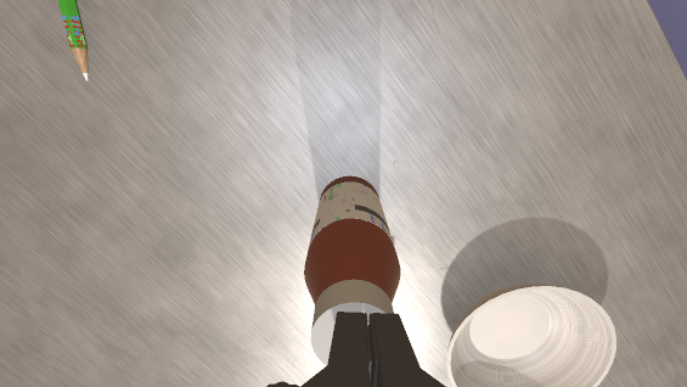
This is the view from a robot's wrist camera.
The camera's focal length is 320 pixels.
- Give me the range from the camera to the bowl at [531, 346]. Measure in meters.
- 0.267m
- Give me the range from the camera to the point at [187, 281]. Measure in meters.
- 0.254m
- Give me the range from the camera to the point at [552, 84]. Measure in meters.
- 0.206m
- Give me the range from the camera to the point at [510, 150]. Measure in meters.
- 0.220m
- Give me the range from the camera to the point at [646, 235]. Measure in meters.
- 0.239m
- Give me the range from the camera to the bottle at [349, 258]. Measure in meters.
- 0.127m
